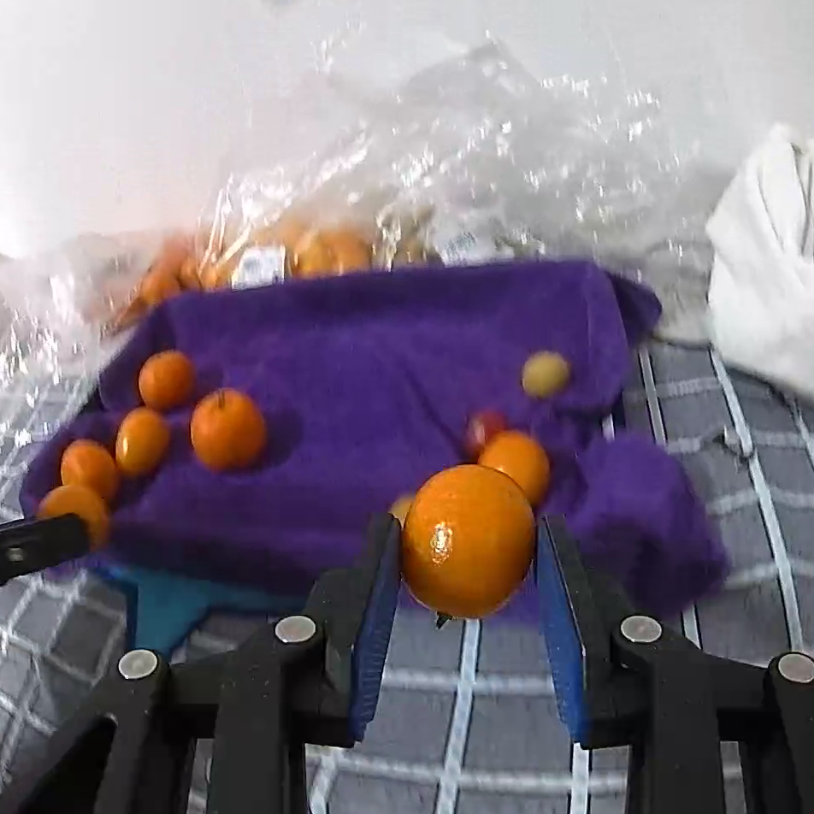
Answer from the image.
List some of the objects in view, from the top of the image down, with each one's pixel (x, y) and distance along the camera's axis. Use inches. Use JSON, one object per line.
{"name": "clear plastic bag", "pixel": [474, 157], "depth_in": 15.0}
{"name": "yellow-green fruit", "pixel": [545, 374], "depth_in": 10.5}
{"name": "purple cloth", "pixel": [367, 386], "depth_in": 11.9}
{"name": "red fruit", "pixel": [484, 426], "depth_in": 9.6}

